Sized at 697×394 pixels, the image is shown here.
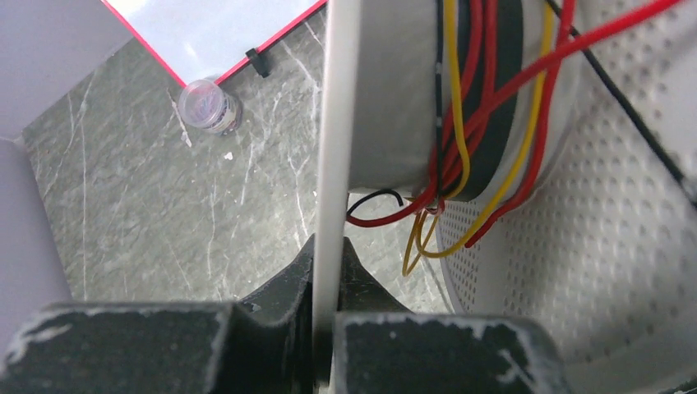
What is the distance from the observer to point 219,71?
46.1 centimetres

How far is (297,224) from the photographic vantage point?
0.435 meters

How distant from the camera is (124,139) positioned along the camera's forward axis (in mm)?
532

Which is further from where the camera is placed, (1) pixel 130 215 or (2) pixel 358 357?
(1) pixel 130 215

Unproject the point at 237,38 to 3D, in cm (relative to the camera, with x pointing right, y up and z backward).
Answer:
(-13.9, 20.2, -44.2)

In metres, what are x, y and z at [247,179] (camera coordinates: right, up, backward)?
(-0.130, 0.026, -0.462)

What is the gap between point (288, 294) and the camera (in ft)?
0.277

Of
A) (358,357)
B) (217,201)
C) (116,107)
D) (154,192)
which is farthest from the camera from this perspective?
(116,107)

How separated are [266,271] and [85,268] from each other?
0.300 meters

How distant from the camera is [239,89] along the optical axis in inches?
19.03

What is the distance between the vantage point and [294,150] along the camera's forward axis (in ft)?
1.470

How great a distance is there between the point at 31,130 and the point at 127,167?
0.755 ft

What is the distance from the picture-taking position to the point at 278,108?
463 mm

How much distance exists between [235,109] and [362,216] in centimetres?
21.6

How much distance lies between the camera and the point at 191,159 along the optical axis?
49.1cm

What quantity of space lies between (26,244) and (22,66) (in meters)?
0.265

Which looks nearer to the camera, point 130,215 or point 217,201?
point 217,201
